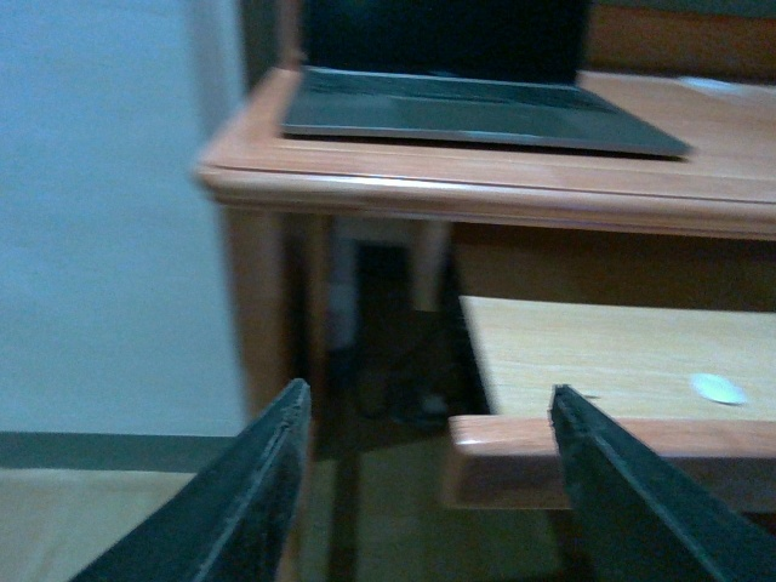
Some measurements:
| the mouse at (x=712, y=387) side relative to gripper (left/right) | right |
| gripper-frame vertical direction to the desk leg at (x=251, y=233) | down |
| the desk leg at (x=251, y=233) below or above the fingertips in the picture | above |
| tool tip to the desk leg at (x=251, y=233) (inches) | 9 |
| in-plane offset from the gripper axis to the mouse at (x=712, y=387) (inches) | 7 to the right / 4 down |
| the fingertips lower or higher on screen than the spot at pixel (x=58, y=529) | higher |
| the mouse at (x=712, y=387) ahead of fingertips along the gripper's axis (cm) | 13 |
